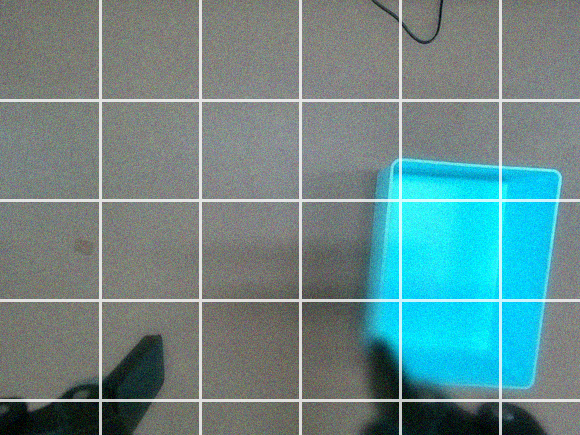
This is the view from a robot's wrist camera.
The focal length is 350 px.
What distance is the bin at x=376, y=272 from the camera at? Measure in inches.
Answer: 20.6
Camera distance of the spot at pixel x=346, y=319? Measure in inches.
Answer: 23.4
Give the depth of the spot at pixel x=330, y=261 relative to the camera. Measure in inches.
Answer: 23.1
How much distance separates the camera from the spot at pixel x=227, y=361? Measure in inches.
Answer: 23.4
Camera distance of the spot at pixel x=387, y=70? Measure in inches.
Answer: 22.1
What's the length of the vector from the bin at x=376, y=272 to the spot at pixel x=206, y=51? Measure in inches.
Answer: 17.1
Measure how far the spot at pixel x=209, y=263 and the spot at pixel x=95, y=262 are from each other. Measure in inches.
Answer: 7.4
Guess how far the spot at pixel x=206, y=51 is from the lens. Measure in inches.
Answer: 21.7
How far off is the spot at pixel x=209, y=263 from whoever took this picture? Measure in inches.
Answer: 22.9
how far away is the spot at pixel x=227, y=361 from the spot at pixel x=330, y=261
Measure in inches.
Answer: 9.6
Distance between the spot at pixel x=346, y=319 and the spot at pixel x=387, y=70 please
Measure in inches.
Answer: 16.4
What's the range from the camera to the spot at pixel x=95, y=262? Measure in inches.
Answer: 22.7
